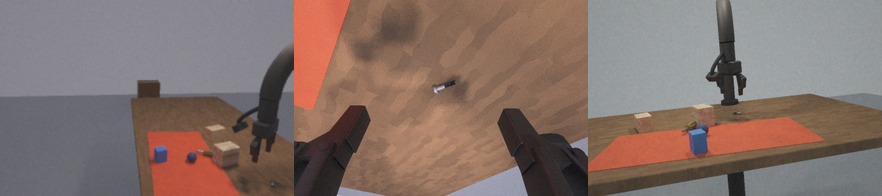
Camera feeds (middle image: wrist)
Measured against the claw, the bolt lies right.
Seen from the camera, the bolt lies at a depth of 0.184 metres.
